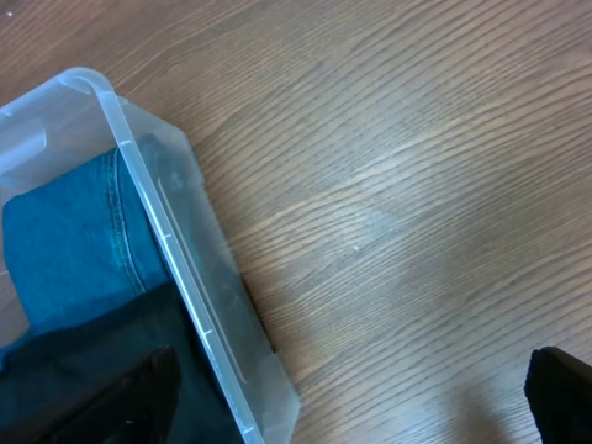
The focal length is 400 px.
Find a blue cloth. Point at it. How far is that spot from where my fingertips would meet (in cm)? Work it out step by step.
Where the fingertips would meet: pixel (351, 367), depth ≈ 9.5 cm
Blue cloth: pixel (80, 252), depth ≈ 38.1 cm
Forward = object depth − fingertip depth = 38.1 − 9.5 = 28.6 cm
Right of the fingertips ≈ -26.1 cm
Down from the fingertips ≈ -0.4 cm
Straight-line distance = √(forward² + right² + down²) = √(28.6² + (-26.1)² + (-0.4)²) = 38.7 cm
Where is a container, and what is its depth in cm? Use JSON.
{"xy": [69, 119], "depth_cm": 35.7}
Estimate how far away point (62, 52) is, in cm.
46.5
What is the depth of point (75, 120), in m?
0.361
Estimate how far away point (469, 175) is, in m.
0.403
